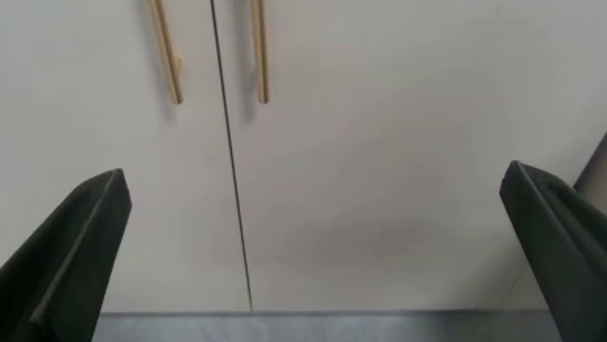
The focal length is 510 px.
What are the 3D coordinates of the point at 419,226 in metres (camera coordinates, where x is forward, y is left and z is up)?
(0.651, -0.146, -0.071)

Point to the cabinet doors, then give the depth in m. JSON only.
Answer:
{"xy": [408, 153], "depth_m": 0.555}

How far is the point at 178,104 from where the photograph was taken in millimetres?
493

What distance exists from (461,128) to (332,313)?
0.49m

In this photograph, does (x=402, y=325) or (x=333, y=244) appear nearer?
(x=333, y=244)

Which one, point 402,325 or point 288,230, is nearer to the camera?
point 288,230

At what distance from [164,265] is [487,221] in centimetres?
43.5

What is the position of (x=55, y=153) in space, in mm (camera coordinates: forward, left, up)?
(530, 267, 19)

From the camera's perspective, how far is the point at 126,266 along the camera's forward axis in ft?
2.25

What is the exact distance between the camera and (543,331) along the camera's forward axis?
89.6 cm

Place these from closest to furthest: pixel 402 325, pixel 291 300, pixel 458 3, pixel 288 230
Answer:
pixel 458 3, pixel 288 230, pixel 291 300, pixel 402 325

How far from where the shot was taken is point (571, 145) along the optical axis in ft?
1.84

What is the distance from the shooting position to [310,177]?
576 millimetres

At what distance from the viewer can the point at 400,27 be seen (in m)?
0.44

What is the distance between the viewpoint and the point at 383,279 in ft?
2.43

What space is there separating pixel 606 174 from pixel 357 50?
0.34m

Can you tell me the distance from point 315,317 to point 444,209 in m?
0.38

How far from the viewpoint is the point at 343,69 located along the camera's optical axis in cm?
47.1
